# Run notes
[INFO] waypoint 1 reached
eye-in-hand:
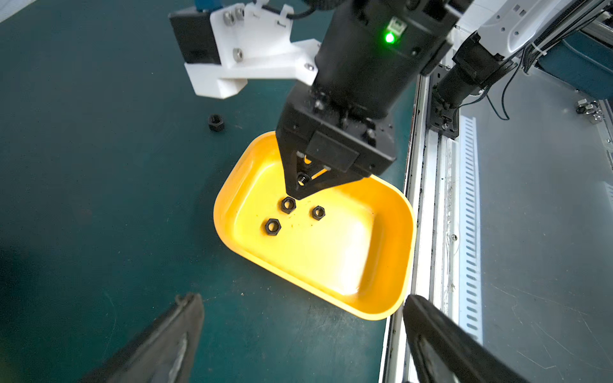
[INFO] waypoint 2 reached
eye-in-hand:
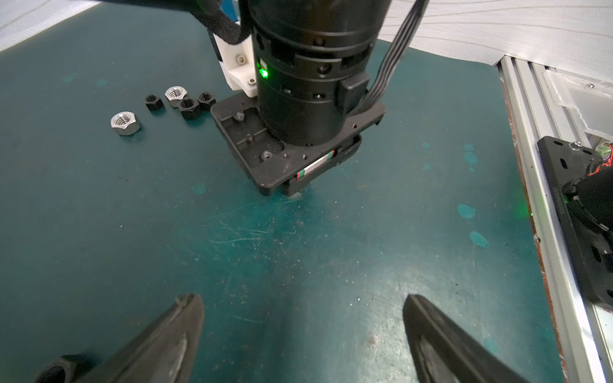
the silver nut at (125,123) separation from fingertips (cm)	26.4
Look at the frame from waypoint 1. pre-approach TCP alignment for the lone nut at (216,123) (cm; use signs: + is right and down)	[-14.1, -1.5]
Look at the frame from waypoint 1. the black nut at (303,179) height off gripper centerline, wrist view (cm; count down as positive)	-0.6
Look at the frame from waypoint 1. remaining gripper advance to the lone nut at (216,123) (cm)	29.2
